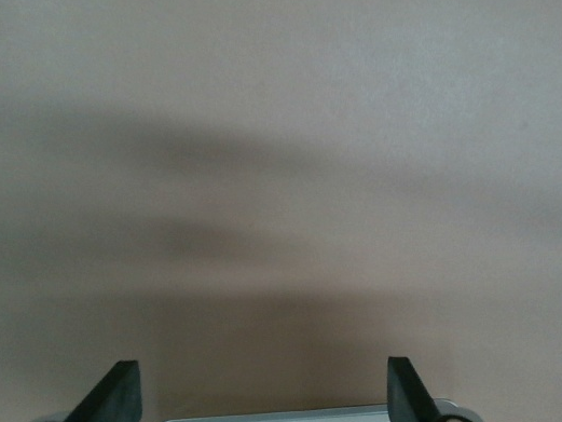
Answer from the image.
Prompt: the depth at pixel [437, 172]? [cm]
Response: 34.5 cm

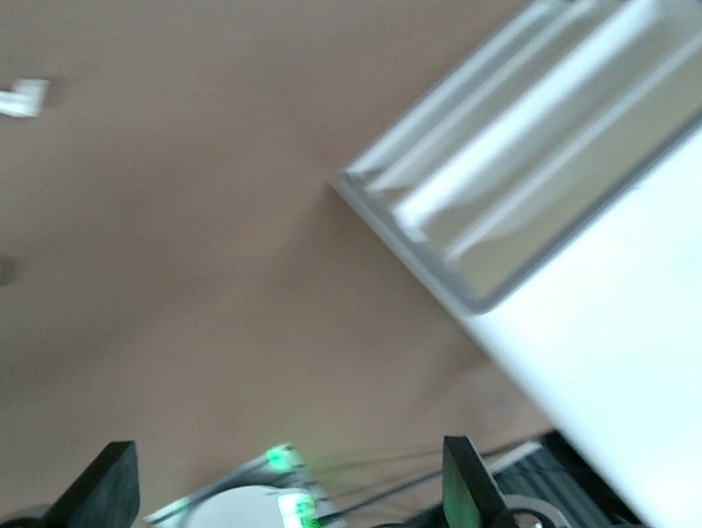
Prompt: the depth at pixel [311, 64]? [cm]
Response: 46.7 cm

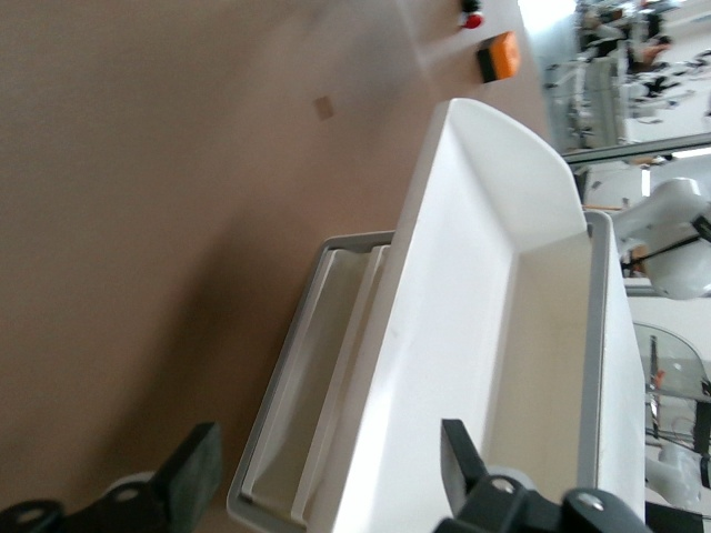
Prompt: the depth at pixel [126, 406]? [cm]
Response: 31.2 cm

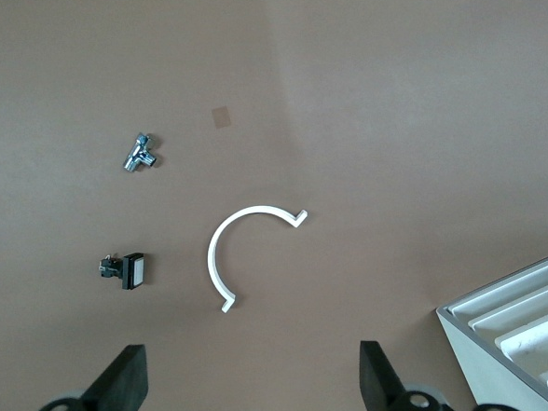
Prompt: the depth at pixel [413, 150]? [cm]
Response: 55.9 cm

